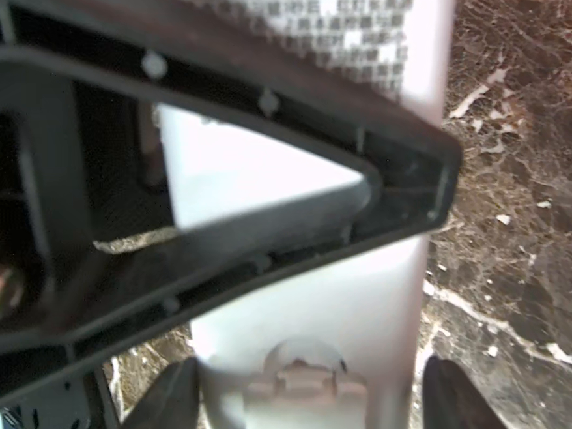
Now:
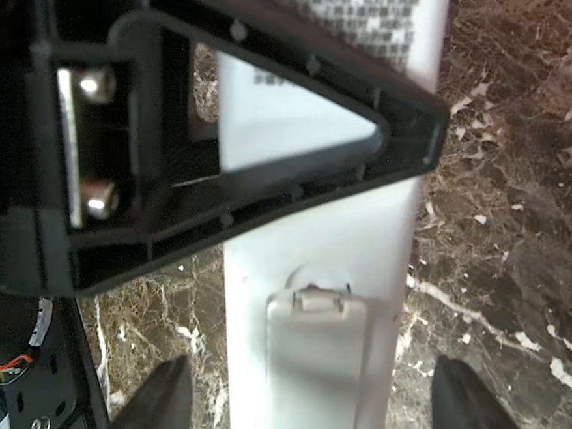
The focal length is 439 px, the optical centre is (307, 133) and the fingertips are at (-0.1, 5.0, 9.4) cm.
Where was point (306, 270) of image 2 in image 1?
[290, 345]
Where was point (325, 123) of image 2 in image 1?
[297, 170]
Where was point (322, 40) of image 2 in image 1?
[280, 68]
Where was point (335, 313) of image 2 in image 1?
[328, 397]
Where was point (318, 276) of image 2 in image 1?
[306, 351]
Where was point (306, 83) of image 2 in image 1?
[261, 126]
